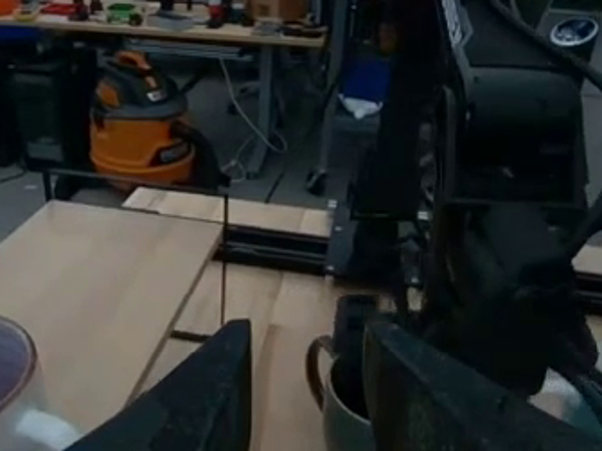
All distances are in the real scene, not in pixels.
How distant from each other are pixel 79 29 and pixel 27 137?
1.951 feet

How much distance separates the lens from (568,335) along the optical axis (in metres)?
0.31

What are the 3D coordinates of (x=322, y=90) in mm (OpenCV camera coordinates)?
(120, -796, 3501)

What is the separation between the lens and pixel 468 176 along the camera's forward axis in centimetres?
34.0

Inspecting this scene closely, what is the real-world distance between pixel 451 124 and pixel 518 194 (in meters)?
0.05

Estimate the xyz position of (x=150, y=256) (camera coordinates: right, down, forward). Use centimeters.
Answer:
(-14.2, 2.9, 53.7)

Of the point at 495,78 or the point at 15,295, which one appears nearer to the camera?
the point at 495,78

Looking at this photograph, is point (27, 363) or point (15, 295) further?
point (15, 295)

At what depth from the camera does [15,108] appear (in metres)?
2.79

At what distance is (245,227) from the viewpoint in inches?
33.53

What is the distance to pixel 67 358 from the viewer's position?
1.323 feet

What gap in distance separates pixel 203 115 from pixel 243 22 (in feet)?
2.79

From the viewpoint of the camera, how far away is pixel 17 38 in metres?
2.96

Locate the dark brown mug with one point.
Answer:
(351, 433)

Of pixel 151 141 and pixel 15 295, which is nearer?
pixel 15 295

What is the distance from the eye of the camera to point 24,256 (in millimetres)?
517

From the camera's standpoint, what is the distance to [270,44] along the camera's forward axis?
2.79m

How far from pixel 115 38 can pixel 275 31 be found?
0.83 meters
